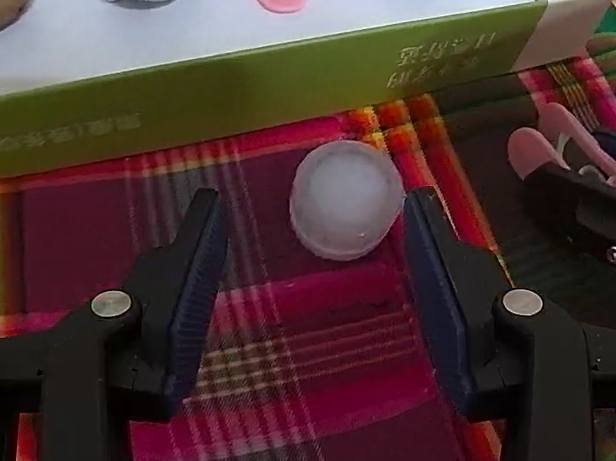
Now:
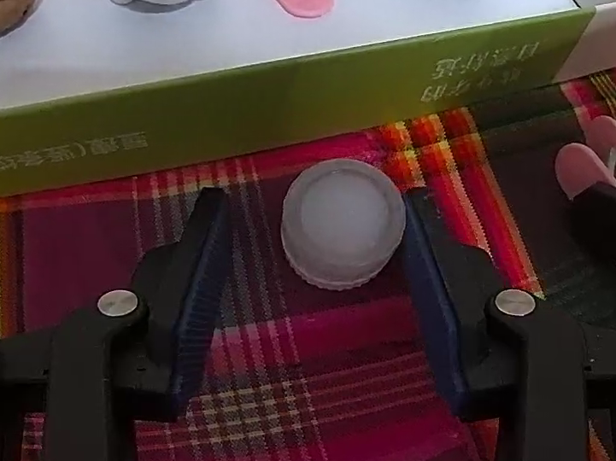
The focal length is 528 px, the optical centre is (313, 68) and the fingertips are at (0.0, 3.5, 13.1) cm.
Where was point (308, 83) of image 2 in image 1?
[283, 70]
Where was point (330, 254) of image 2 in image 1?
[328, 229]
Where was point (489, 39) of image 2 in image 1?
[449, 29]
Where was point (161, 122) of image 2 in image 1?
[152, 105]
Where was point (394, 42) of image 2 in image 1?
[360, 31]
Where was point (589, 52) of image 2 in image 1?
[545, 42]
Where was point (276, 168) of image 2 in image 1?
[257, 149]
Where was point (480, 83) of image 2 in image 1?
[442, 70]
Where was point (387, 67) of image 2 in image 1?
[355, 55]
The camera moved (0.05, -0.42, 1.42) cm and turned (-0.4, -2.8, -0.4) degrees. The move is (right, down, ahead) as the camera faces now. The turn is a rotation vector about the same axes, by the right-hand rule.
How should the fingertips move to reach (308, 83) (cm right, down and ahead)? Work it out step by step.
Match in image 1: (283, 70)
Lens distortion: small
Corrected for the turn = (283, 70) rotated by (0.4, 2.8, 0.4) degrees = (309, 66)
Disparity in y = 66 - 83 = -17 px
Pixels from centre = 66 - 68 = -2 px
Depth = (focal length * move down - pixels from centre * move ahead) / disparity = (528 * (-0.42) - (-2) * 1.42) / (-17) = (-221.76 - (-2.84)) / (-17) = -218.92 / (-17) = 12.9 cm
Right of the camera = (x - centre x) * depth / focal length = (308 - 313) * 12.9 / 528 = -0.1 cm
Down from the camera = (y - centre y) * depth / focal length = (83 - 68) * 12.9 / 528 = 0.4 cm
From the fingertips = (right, down, depth) - fingertips = (-0.1, 0.4, 12.9) - (0.0, 3.5, 13.1) = (-0.1, -3.1, -0.2) cm
Is that point where the fingertips would close? no
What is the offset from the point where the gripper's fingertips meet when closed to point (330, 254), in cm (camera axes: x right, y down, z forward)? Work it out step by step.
Match in image 1: (328, 229)
Lens distortion: too large to triangulate
Depth: about 11.1 cm
Right of the camera: about 0.4 cm
Down from the camera: about 4.1 cm
From the fingertips = (right, down, depth) - fingertips = (0.4, 4.1, 11.1) - (0.0, 3.5, 13.1) = (0.4, 0.6, -2.0) cm
Is that point where the fingertips would close? yes
